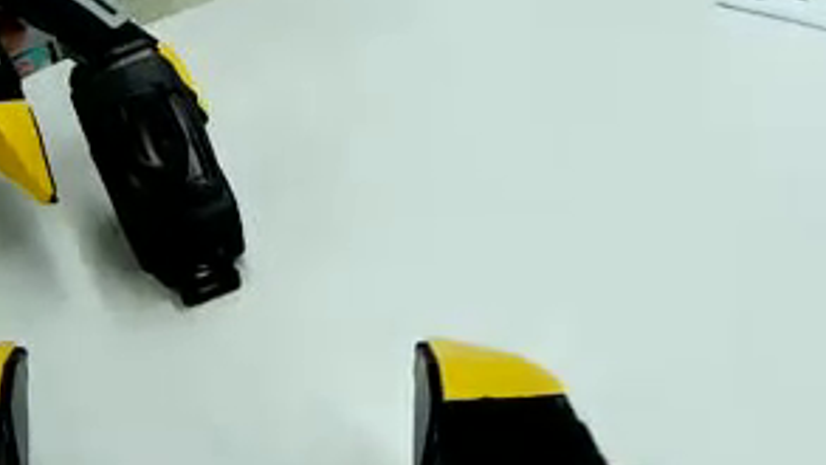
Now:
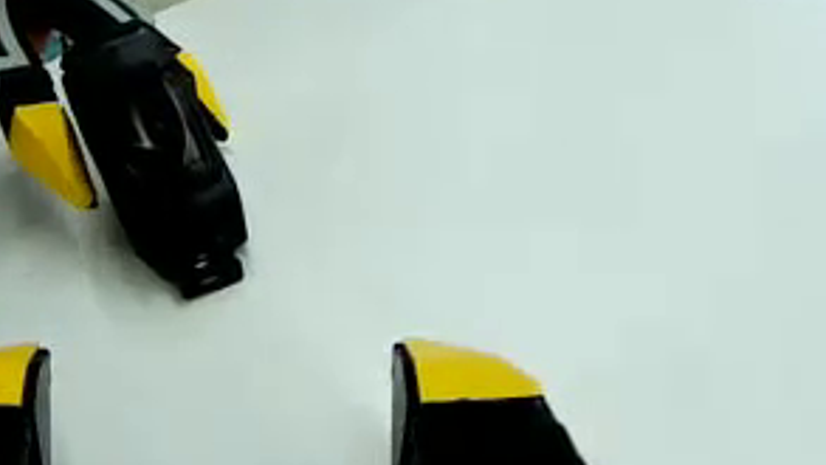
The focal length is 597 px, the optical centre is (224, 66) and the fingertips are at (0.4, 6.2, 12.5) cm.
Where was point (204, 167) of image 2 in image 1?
[206, 184]
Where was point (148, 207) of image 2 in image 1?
[149, 218]
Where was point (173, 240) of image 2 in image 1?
[173, 250]
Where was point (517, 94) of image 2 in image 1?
[502, 114]
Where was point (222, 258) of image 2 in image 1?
[222, 269]
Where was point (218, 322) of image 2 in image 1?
[217, 329]
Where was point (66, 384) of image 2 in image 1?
[46, 384]
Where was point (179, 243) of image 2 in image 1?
[179, 253]
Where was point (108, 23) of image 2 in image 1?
[93, 25]
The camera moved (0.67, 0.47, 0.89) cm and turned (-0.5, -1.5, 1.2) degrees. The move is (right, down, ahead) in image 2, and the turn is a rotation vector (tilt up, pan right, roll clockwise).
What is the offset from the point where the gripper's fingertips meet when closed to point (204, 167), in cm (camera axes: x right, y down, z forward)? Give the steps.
In image 1: (206, 184)
Lens distortion: small
Without the rotation = (206, 184) rotated by (0.5, 1.5, -1.2) degrees = (224, 179)
Disparity in x = 224 - 204 = 20 px
Pixels from centre = 224 - 224 = 0 px
Depth = (focal length * move right - pixels from centre * move ahead) / disparity = (597 * 0.67 - 0 * 0.89) / 20 = (399.99 - 0) / 20 = 399.99 / 20 = 20.0 cm
Right of the camera = (x - centre x) * depth / focal length = (204 - 224) * 20.0 / 597 = -0.7 cm
Down from the camera = (y - centre y) * depth / focal length = (167 - 66) * 20.0 / 597 = 3.4 cm
Offset = (right, down, depth) - fingertips = (-0.7, 3.4, 20.0) - (0.4, 6.2, 12.5) = (-1.1, -2.8, 7.5) cm
Would closing now pinch that exact spot? no
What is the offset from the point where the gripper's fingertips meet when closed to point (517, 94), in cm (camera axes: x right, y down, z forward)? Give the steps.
In image 1: (502, 114)
Lens distortion: too large to triangulate
Depth ≈ 25.3 cm
Right of the camera ≈ 13.6 cm
Down from the camera ≈ 1.3 cm
Offset = (right, down, depth) - fingertips = (13.6, 1.3, 25.3) - (0.4, 6.2, 12.5) = (13.2, -4.9, 12.8) cm
Would closing now pinch that exact spot? no
